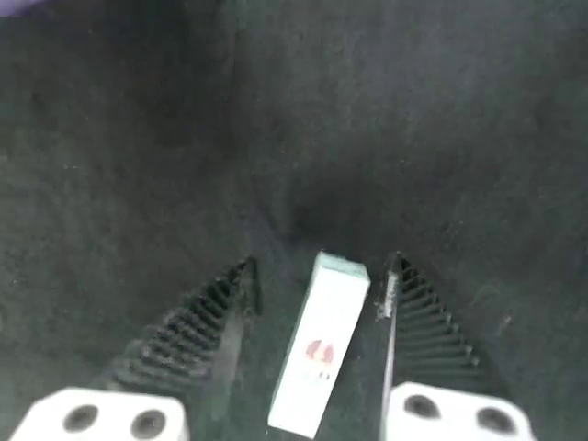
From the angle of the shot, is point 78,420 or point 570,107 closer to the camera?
point 78,420

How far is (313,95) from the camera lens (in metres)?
0.128

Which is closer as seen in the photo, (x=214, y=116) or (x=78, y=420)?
(x=78, y=420)

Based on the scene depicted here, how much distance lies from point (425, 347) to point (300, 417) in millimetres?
67

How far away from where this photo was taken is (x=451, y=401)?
0.257 ft

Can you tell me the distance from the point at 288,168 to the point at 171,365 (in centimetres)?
7.0

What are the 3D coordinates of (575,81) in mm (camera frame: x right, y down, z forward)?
(80, -38, 117)

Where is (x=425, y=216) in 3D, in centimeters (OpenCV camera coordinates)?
(4.3, 0.0, 13.2)

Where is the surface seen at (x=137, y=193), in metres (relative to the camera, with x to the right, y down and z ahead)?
(-0.052, -0.008, 0.145)

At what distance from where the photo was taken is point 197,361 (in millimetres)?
94

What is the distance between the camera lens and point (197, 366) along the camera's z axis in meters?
0.092

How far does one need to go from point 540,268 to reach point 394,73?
0.075 m

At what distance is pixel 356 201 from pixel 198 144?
0.180 feet

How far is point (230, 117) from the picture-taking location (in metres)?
0.134

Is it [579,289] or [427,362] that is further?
[579,289]

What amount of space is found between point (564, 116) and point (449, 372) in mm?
83

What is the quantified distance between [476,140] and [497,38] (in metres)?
0.028

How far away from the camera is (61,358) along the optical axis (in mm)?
166

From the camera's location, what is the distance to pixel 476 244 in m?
0.131

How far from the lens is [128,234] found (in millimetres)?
149

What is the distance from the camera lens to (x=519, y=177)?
125 millimetres
